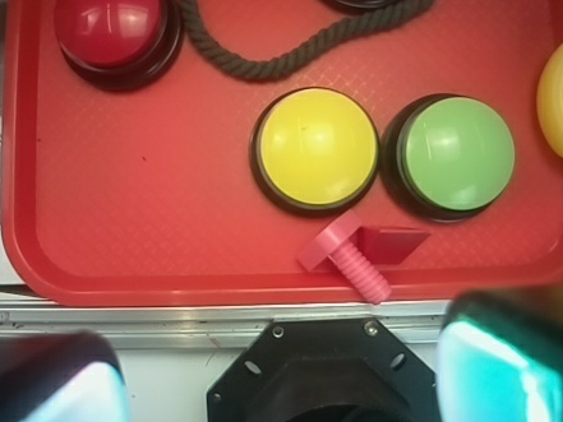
(1) Give me the range from the camera to the pink bolt at column 344, row 253. Reply in plain English.
Solution: The distance between the lens and the pink bolt at column 344, row 253 is 26.1 centimeters.
(2) Range to the tray at column 155, row 228? Reply in plain English.
Solution: From the lens, the tray at column 155, row 228 is about 29.1 centimeters away.
(3) Camera distance of the spot at pixel column 352, row 70? Reply in plain English.
Solution: The picture puts the spot at pixel column 352, row 70 at a depth of 29.6 centimeters.
(4) Estimate the distance between the camera and the spot at pixel column 531, row 131. Reply in plain English.
Solution: Looking through the camera, the spot at pixel column 531, row 131 is about 29.6 centimeters away.
